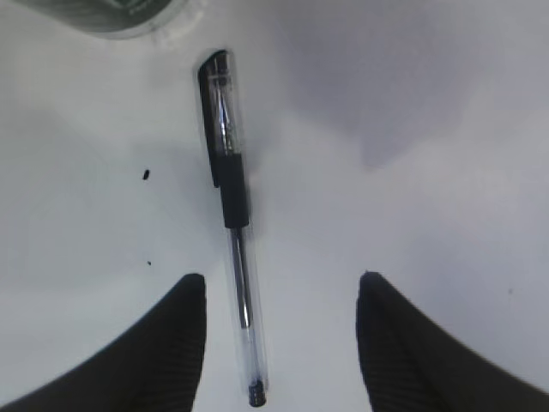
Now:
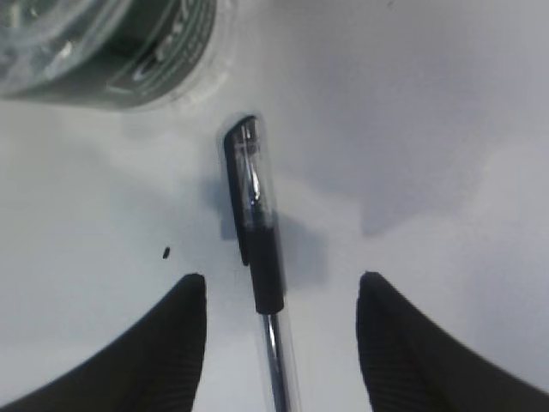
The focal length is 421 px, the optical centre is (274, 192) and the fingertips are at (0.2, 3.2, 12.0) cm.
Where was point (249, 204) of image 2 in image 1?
[220, 131]
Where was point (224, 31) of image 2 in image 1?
out of view
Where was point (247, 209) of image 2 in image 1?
[218, 135]
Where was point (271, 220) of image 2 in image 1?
[239, 146]
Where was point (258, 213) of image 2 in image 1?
[228, 139]
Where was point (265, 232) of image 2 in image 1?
[234, 156]
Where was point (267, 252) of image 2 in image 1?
[235, 175]
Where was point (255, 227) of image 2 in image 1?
[225, 151]
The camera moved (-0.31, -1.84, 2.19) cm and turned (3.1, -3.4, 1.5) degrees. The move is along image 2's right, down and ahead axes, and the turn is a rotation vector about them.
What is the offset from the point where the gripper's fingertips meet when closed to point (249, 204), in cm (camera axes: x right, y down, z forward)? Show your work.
Same point in image 1: (220, 131)
Lens distortion: small
Corrected for the turn = (220, 131) rotated by (-3.1, 3.4, -1.5) degrees = (244, 155)
Parallax in y = 155 - 204 = -49 px
Pixels from centre = 155 - 192 = -37 px
Depth = (focal length * move down - pixels from centre * move ahead) / parallax = (421 * (-1.84) - (-37) * 2.19) / (-49) = (-774.64 - (-81.03)) / (-49) = -693.61 / (-49) = 14.2 cm
Right of the camera = (x - centre x) * depth / focal length = (249 - 274) * 14.2 / 421 = -0.8 cm
Down from the camera = (y - centre y) * depth / focal length = (204 - 192) * 14.2 / 421 = 0.4 cm
From the fingertips = (right, down, depth) - fingertips = (-0.8, 0.4, 14.2) - (0.2, 3.2, 12.0) = (-1.0, -2.8, 2.2) cm
Is that point where the fingertips would close? no
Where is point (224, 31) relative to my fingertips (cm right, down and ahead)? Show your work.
Same point in image 1: out of view, so can't triangulate
Estimated depth ~ 13.6 cm
Right of the camera = (x - centre x) * depth / focal length = (224 - 274) * 13.6 / 421 = -1.6 cm
Down from the camera = (y - centre y) * depth / focal length = (31 - 192) * 13.6 / 421 = -5.2 cm
From the fingertips = (right, down, depth) - fingertips = (-1.6, -5.2, 13.6) - (0.2, 3.2, 12.0) = (-1.8, -8.4, 1.6) cm
Is that point where the fingertips would close? no
